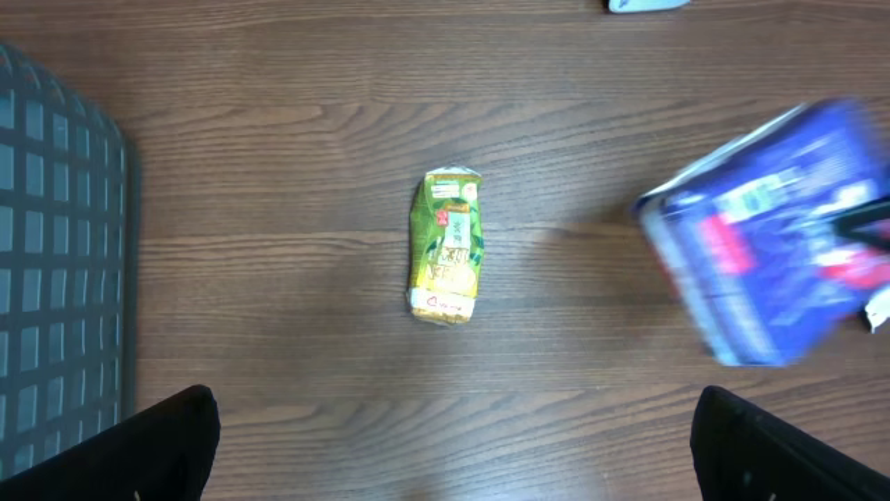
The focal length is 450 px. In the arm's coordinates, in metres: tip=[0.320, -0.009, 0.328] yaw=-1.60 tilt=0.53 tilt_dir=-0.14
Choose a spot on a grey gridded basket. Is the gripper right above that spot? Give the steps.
Grey gridded basket: pixel (70, 171)
Spot straight below the gripper: (422, 314)
Error right in the picture ~ -0.261 m
Error up in the picture ~ 0.106 m
Picture right, in the arm's axes = (cos(yaw), sin(yaw)) = (cos(-1.60), sin(-1.60)) = (-0.029, -1.000)
Picture up, in the arm's axes = (-sin(yaw), cos(yaw)) = (1.000, -0.029)
Move = error right * picture right + error up * picture up = -0.261 * (-0.029, -1.000) + 0.106 * (1.000, -0.029) = (0.114, 0.258) m
Goal = tip + move = (0.320, -0.009) + (0.114, 0.258) = (0.434, 0.249) m
Length of the move = sqrt(0.114**2 + 0.258**2) = 0.282 m
Lined up (within 0.02 m)? 0.282 >= 0.02, so no
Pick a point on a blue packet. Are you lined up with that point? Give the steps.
Blue packet: pixel (771, 276)
Spot straight below the gripper: (422, 314)
Error right in the picture ~ 0.199 m
Error up in the picture ~ 0.033 m
Picture right, in the arm's axes = (cos(yaw), sin(yaw)) = (cos(-1.60), sin(-1.60)) = (-0.029, -1.000)
Picture up, in the arm's axes = (-sin(yaw), cos(yaw)) = (1.000, -0.029)
Move = error right * picture right + error up * picture up = 0.199 * (-0.029, -1.000) + 0.033 * (1.000, -0.029) = (0.027, -0.200) m
Goal = tip + move = (0.320, -0.009) + (0.027, -0.200) = (0.347, -0.209) m
Length of the move = sqrt(0.027**2 + (-0.200)**2) = 0.202 m
Lined up (within 0.02 m)? 0.202 >= 0.02, so no
